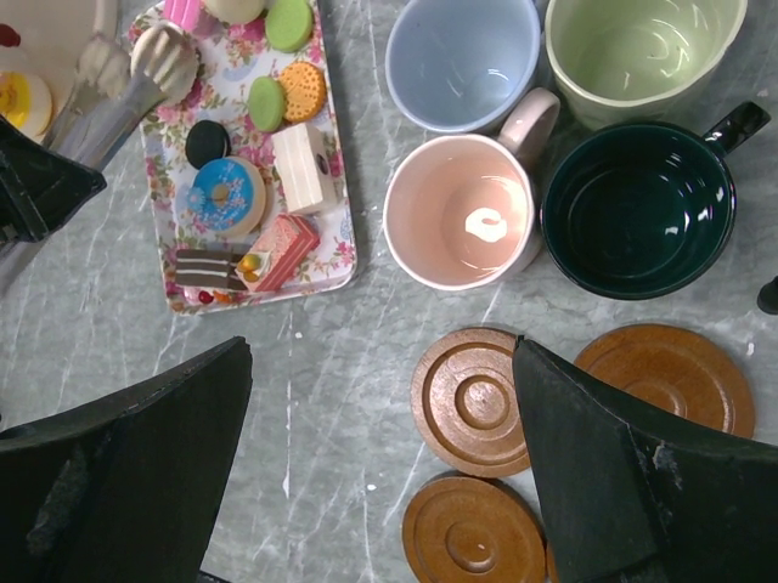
whats the distance gripper tips -> the floral tray at x=236, y=54
In millimeters, please. Format: JSON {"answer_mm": 389}
how far in front of the tool tip is the black cookie at x=209, y=139, along the approach
In millimeters, please. Format: JSON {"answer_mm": 295}
How far would the fingers have to move in a straight line to touch the green macaron at x=265, y=94? In millimeters, please. Format: JSON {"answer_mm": 322}
